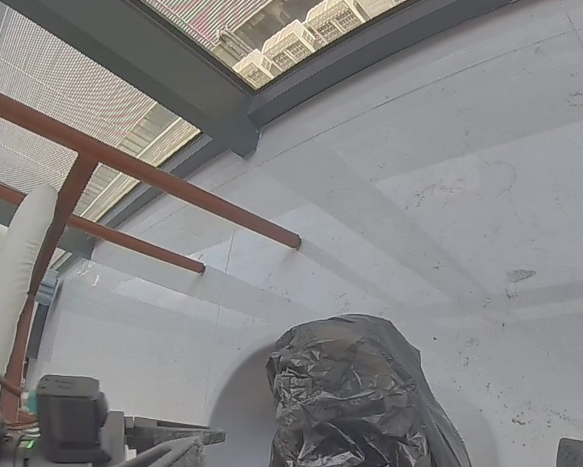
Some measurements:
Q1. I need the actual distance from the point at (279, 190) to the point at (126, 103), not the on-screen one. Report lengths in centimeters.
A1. 60.6 centimeters

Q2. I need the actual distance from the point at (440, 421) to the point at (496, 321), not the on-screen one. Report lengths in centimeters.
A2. 24.4 centimeters

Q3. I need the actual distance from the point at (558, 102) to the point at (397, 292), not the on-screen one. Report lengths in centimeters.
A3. 38.3 centimeters

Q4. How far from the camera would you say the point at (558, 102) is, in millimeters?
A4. 449 millimeters

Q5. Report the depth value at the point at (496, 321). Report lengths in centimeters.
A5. 39.4 centimeters

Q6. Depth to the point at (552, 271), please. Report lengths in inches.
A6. 14.5 inches

